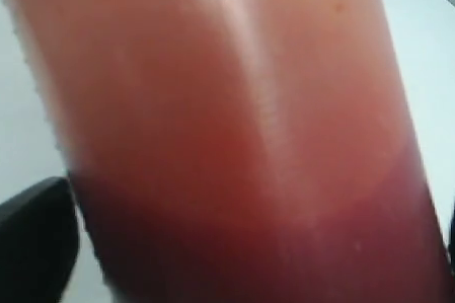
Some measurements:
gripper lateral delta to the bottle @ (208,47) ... Left by 9 mm.
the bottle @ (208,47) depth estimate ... 72 mm.
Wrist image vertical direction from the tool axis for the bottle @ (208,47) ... Up.
